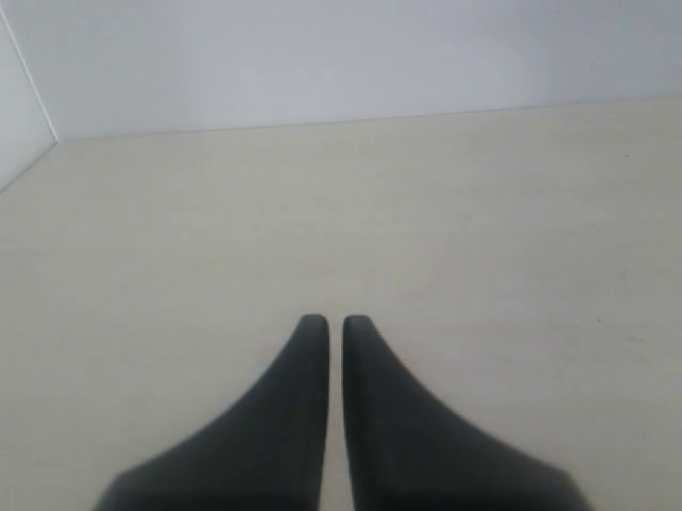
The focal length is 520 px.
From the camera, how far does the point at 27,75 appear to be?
2.157 ft

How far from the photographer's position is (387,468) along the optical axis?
61 millimetres

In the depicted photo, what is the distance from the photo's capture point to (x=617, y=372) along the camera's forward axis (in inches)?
12.55

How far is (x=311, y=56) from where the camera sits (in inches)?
24.61

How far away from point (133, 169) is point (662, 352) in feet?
1.827

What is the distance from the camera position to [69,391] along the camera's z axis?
0.351m

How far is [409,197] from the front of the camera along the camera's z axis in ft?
1.668

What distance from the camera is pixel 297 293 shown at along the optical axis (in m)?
0.409

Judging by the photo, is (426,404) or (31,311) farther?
(31,311)

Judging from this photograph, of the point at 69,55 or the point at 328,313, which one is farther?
the point at 69,55

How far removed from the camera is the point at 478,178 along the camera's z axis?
1.723ft

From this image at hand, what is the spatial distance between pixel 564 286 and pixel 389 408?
345 millimetres

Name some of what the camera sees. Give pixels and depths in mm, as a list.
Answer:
- side wall (18,117): 650 mm

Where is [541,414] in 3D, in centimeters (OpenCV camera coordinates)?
(11.5, 10.4, 30.0)

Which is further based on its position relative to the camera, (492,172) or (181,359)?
(492,172)

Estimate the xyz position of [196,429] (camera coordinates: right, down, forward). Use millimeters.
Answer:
(-85, 118, 315)

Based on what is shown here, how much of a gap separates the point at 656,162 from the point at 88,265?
543mm

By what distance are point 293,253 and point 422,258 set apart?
4.33 inches
